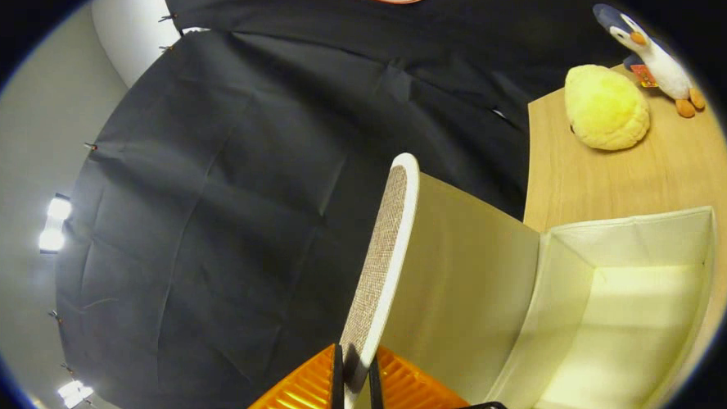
The point at [324, 260] — depth in mm? A rough figure will do. Don't use digits.
=> seven hundred seventy-one millimetres
What's the camera depth reading for the point at [256, 160] in mm? A rough figure will do. Don't use digits.
=> seven hundred ninety millimetres
farther from camera: the point at [270, 170] or the point at [525, 397]?
=> the point at [270, 170]
What is the Euclidean distance between the point at [525, 397] and the point at [270, 170] in mm? A rough figure will do. Don't use digits.
=> eight hundred fifty millimetres
Depth to the point at [353, 220], please. Measure in mm. A rough figure will do. Don't use digits.
=> seven hundred ninety-nine millimetres
Tell me how far into the scene the point at [221, 314] sits, measured from the camera. Measure in mm. A rough figure will do. Don't use digits.
=> six hundred ninety millimetres
What's the distance from my viewpoint to the point at [352, 224] in mm? A rough figure will do. Don't use digits.
=> seven hundred ninety-seven millimetres
